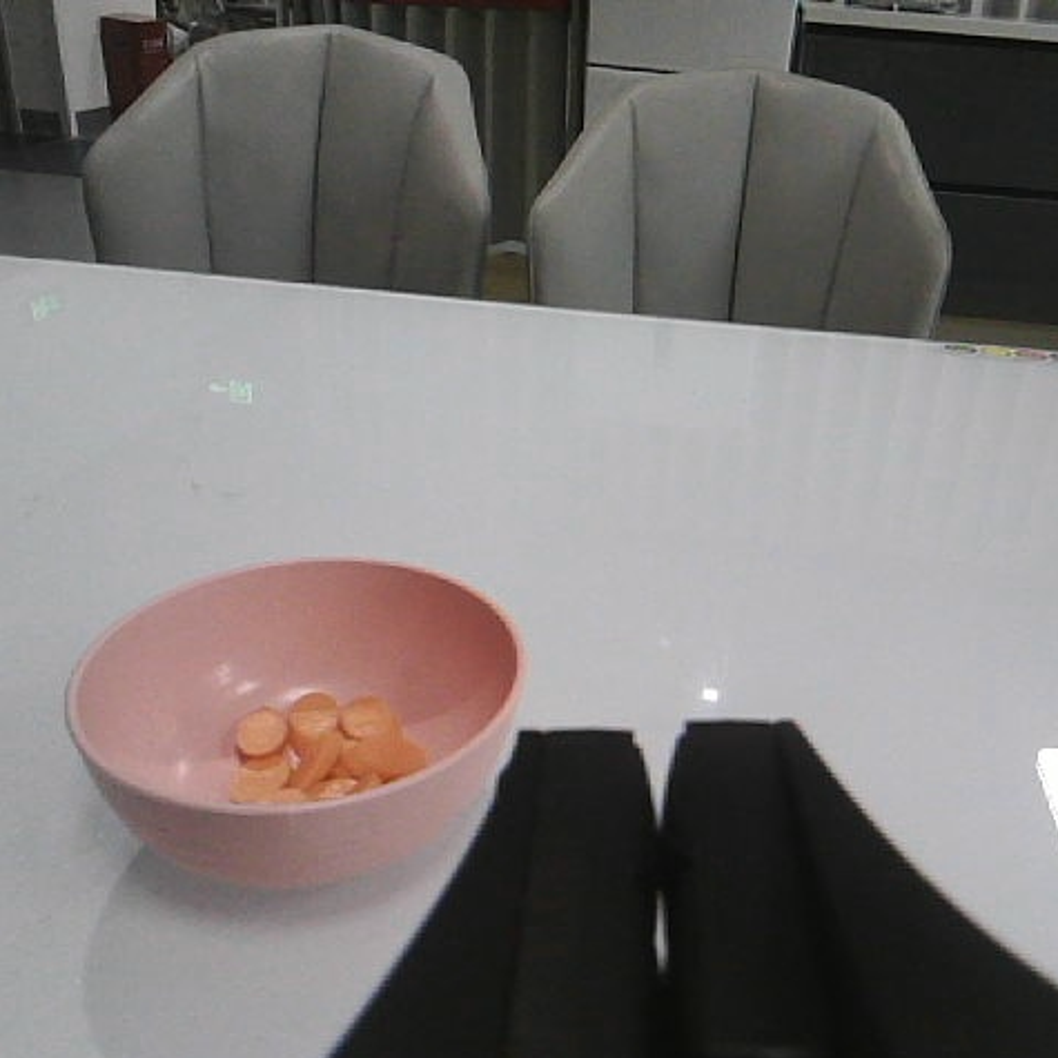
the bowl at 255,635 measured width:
122 millimetres
